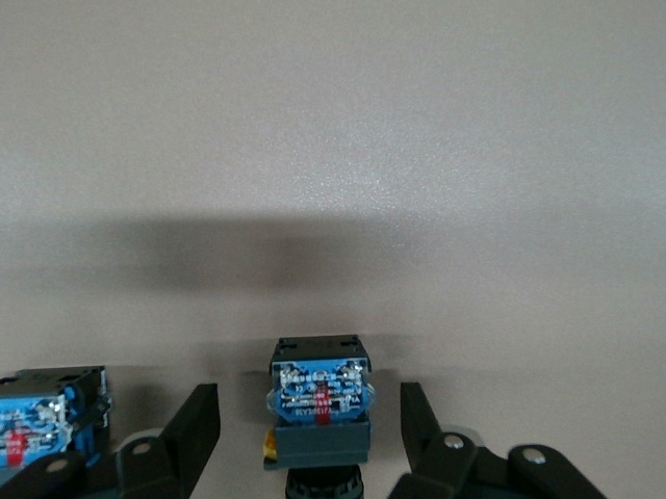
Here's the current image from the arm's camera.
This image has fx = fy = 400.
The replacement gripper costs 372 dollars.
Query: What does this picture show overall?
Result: It shows a plain, pale grey surface with black gripper parts and two black-and-blue devices with visible electronics along the bottom edge.
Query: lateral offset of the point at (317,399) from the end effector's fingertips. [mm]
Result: 5mm right
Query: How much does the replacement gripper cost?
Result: The replacement gripper costs 372 dollars.
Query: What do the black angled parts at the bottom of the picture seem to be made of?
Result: They seem to be made of black plastic or dark-coated metal.
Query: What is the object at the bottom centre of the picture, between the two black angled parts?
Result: It is a small black-and-blue device with electronics visible inside and a red mark on it.
